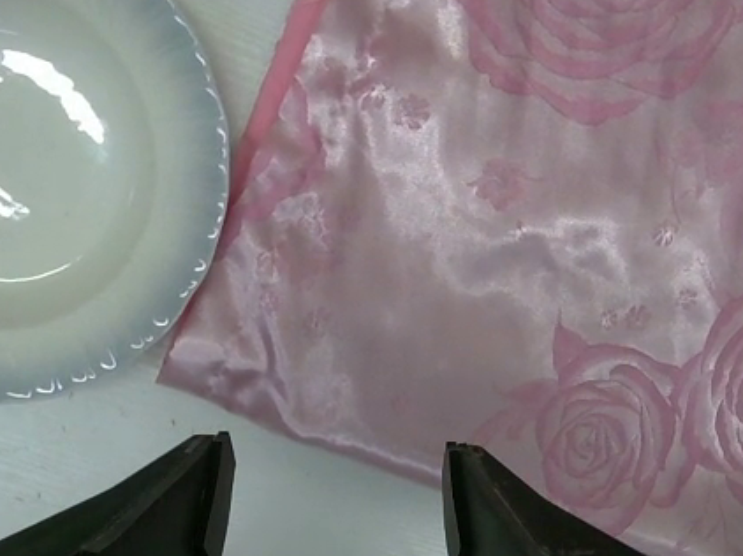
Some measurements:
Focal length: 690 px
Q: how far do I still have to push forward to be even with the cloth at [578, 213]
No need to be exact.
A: 21 centimetres.
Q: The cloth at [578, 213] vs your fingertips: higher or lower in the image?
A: Higher.
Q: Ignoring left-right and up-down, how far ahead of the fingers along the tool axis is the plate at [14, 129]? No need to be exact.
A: 20 centimetres.
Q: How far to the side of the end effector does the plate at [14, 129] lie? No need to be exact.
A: 15 centimetres left.
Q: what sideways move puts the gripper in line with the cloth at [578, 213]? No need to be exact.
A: 11 centimetres right.
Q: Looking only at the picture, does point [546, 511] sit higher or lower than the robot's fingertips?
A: Lower.
